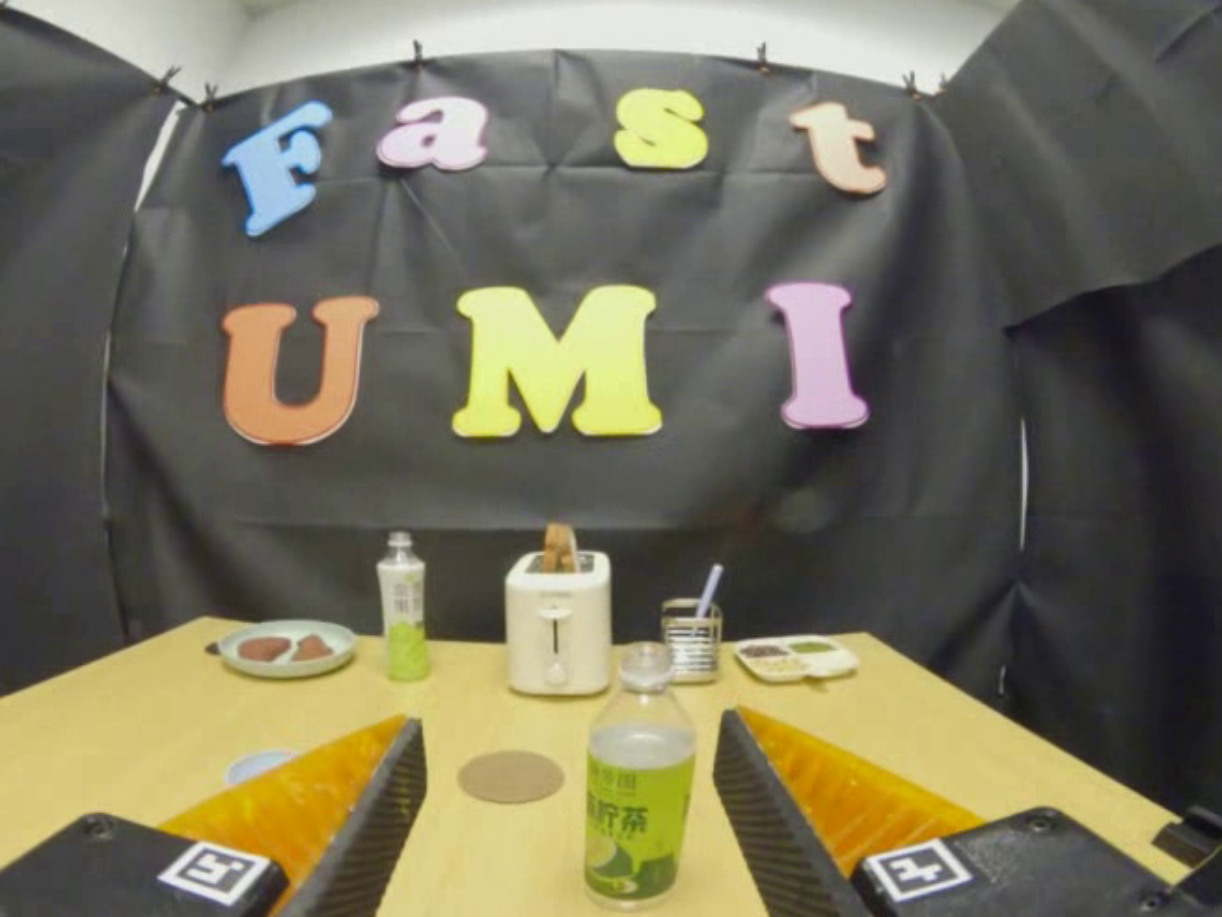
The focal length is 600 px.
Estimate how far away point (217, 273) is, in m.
0.979
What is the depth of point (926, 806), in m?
0.087
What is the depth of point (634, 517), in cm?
96.3
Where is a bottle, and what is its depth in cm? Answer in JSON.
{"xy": [638, 776], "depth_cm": 26.8}
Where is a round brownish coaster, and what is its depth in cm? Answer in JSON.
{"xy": [513, 776], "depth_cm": 45.9}
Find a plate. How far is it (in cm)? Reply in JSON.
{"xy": [330, 632], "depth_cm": 81.8}
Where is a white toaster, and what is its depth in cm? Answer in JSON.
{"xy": [554, 595], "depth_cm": 65.9}
